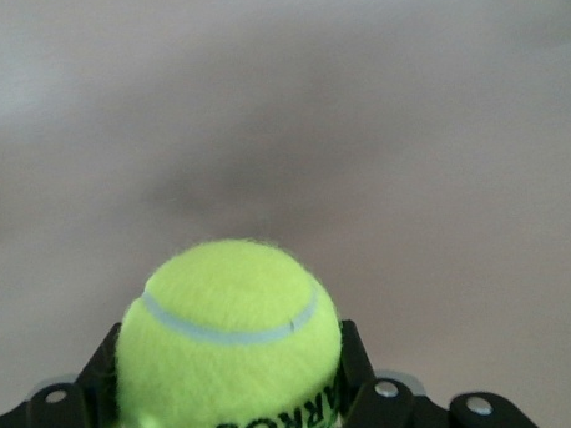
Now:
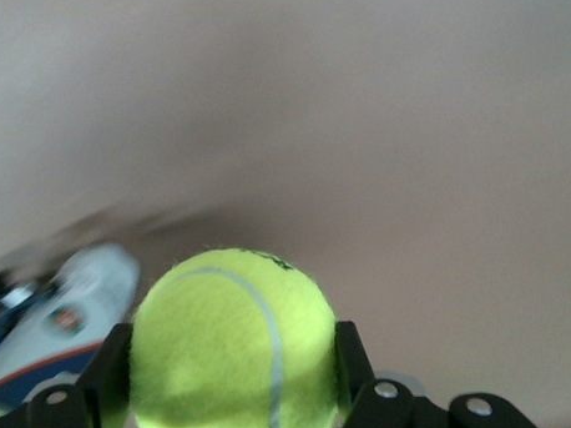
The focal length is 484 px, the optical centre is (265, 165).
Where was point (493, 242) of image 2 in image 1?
hidden
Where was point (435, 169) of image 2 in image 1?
hidden
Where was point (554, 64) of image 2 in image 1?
[380, 189]
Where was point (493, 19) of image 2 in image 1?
[304, 140]
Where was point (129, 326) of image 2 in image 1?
on the gripper
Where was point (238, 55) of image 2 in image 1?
[40, 171]
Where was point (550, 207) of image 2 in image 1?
[403, 342]
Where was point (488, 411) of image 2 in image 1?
on the gripper
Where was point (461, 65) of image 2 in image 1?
[277, 188]
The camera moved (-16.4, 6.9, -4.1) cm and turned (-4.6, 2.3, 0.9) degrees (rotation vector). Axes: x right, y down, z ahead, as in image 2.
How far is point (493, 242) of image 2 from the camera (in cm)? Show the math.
Match in image 1: hidden, so can't triangulate
Depth by eye ≈ 45.7 cm
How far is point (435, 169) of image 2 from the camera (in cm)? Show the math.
Match in image 1: hidden, so can't triangulate
Depth by eye ≈ 42.9 cm
